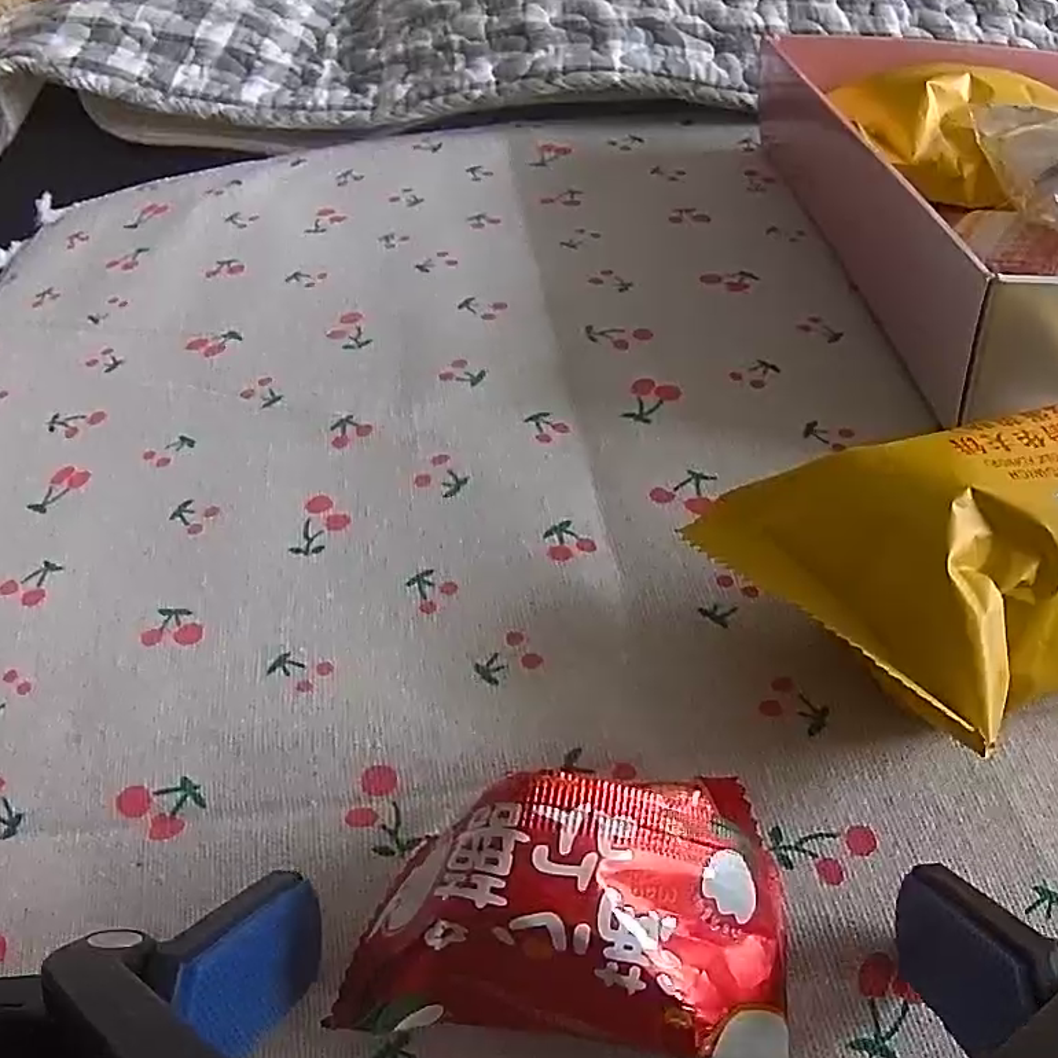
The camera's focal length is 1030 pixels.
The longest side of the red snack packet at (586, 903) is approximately 0.055 metres.
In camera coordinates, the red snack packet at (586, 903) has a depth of 0.126 metres.
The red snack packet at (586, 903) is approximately 0.034 metres in width.
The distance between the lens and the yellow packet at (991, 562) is 0.160 metres.
